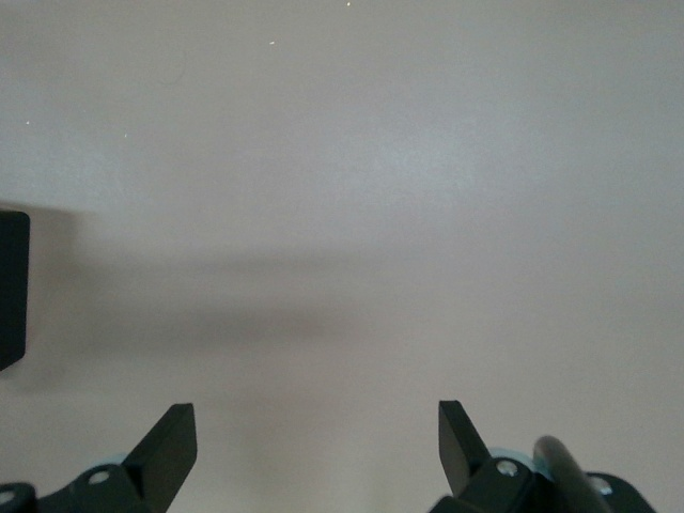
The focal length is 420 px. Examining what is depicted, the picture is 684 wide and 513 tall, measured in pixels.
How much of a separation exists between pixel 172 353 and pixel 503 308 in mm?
492

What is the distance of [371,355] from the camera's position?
0.61 metres

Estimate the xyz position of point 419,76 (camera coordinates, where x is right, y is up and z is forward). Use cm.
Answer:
(10.1, 24.7, 55.9)

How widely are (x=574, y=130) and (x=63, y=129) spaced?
712 mm

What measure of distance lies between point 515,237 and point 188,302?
48.0 centimetres

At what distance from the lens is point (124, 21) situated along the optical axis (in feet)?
1.84

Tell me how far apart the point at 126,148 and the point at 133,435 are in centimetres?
43.2

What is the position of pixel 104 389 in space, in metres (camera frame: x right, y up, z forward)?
(-0.366, -0.200, 0.623)

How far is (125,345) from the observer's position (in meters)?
0.61

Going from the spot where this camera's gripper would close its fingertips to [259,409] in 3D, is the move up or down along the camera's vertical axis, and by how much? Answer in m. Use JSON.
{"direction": "down", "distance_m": 0.169}

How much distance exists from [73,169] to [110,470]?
60.8cm

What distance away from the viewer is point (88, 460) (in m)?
0.64

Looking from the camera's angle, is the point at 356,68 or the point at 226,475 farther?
the point at 226,475

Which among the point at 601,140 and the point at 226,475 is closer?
the point at 601,140

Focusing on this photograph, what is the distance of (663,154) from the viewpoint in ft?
1.85

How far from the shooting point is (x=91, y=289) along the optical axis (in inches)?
23.83

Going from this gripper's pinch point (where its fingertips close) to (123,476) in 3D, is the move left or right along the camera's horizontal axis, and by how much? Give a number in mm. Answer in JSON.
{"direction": "left", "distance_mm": 47}

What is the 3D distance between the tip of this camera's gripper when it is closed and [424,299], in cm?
45.0

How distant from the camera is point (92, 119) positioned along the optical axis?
1.888 feet

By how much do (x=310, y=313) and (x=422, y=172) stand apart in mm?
256

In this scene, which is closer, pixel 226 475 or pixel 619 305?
pixel 619 305

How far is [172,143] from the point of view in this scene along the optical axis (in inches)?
22.72

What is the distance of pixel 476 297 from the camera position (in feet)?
1.95

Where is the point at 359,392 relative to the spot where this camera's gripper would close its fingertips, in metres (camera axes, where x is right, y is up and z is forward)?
(0.033, -0.141, 0.451)

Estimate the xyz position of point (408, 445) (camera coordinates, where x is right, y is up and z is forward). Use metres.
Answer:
(0.097, -0.283, 0.624)
